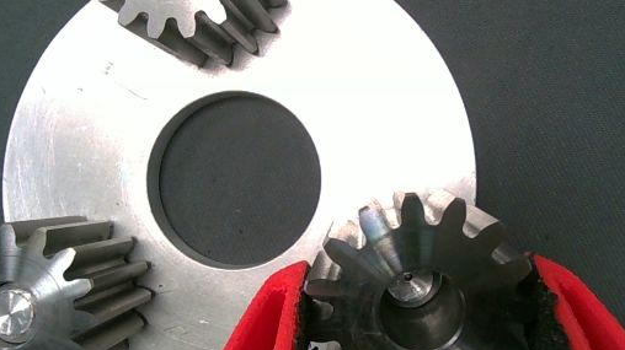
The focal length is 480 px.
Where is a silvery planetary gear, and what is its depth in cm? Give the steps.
Location: (415, 285)
Endpoints: (316, 319), (525, 296)
Apparent size = √((525 - 316)² + (319 - 296)²) = 210 px
True size ≈ 3.8 cm
Depth = focal length × true size / apparent size = 480 × 3.8 / 210 = 8.7 cm
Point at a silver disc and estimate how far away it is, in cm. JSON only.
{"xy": [350, 64], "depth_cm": 13.4}
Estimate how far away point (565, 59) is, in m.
0.14
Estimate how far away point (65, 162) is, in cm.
13.5
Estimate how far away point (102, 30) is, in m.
0.14
